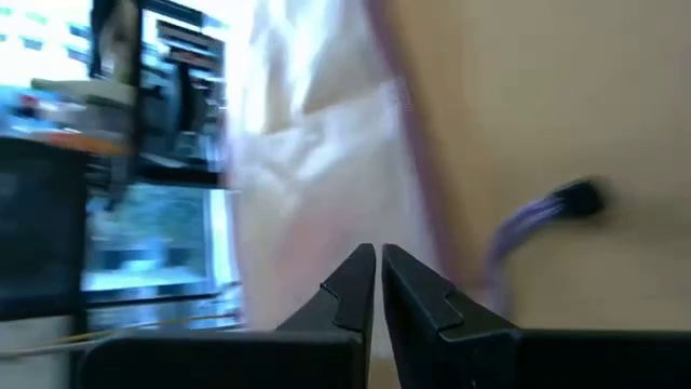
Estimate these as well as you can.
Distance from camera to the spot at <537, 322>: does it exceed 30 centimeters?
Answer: no
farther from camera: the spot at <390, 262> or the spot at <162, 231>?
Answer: the spot at <162, 231>
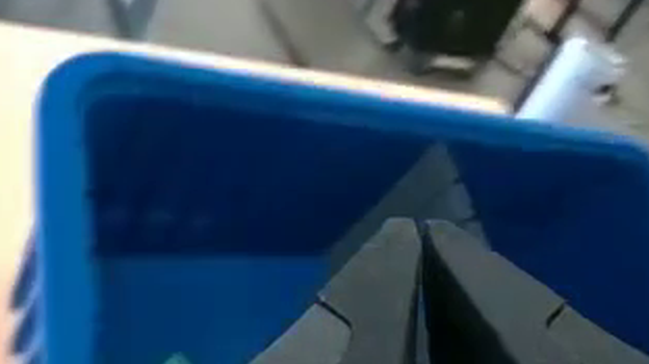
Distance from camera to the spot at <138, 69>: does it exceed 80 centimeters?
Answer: no
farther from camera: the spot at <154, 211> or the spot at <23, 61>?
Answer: the spot at <23, 61>
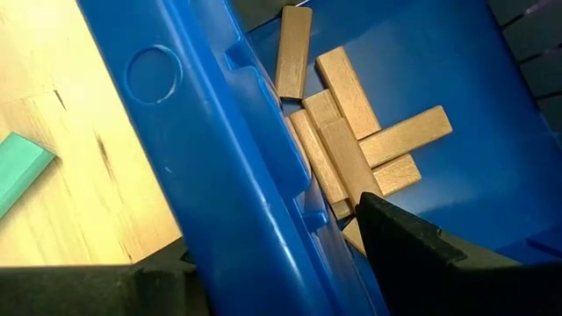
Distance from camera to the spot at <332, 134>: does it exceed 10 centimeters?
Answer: yes
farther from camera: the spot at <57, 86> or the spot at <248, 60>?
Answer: the spot at <57, 86>
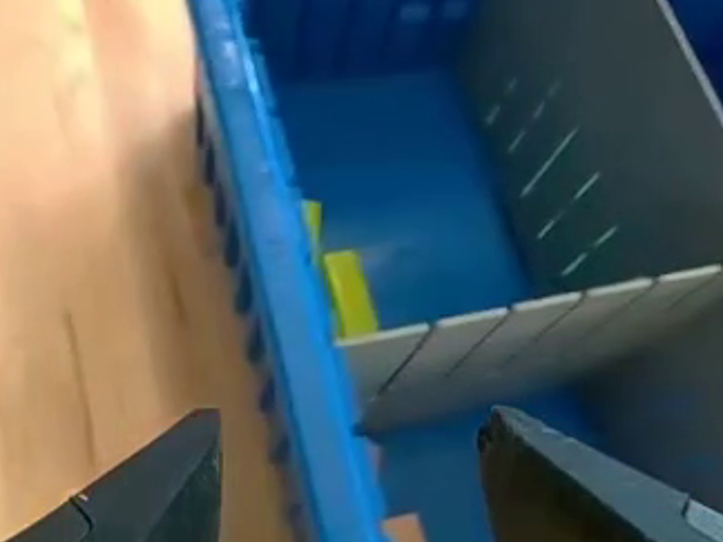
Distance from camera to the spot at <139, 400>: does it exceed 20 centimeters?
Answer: yes
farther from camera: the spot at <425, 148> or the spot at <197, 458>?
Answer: the spot at <425, 148>
